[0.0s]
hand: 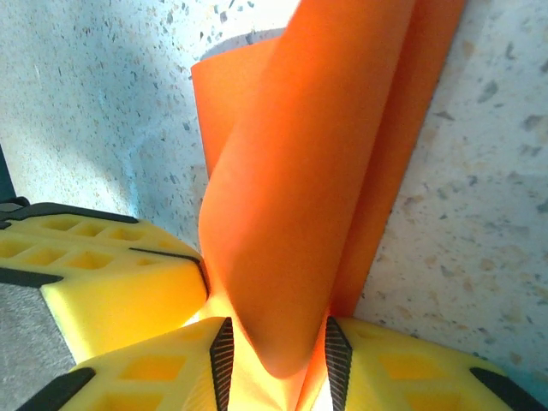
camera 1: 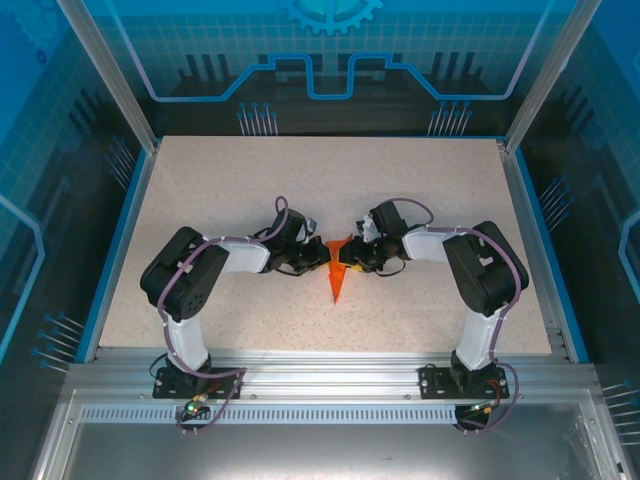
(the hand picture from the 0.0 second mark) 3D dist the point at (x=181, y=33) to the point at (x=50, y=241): 76mm
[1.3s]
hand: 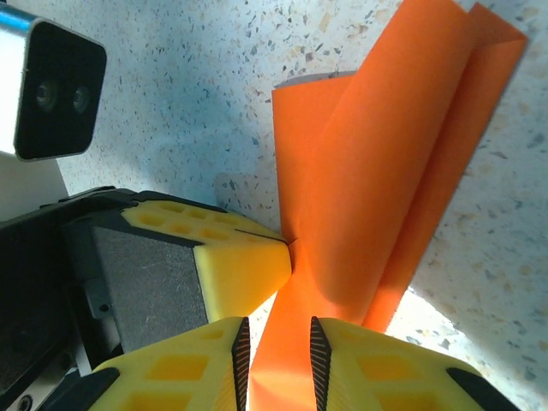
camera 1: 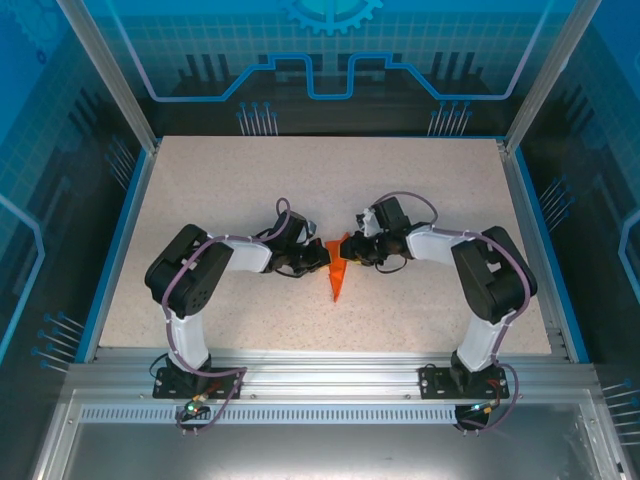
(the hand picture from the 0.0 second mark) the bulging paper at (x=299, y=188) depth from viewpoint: 80mm
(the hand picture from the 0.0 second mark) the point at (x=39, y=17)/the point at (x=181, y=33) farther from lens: the point at (x=39, y=17)
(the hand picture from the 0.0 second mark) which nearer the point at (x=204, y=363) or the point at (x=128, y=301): the point at (x=204, y=363)
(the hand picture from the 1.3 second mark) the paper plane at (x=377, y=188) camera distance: 95mm
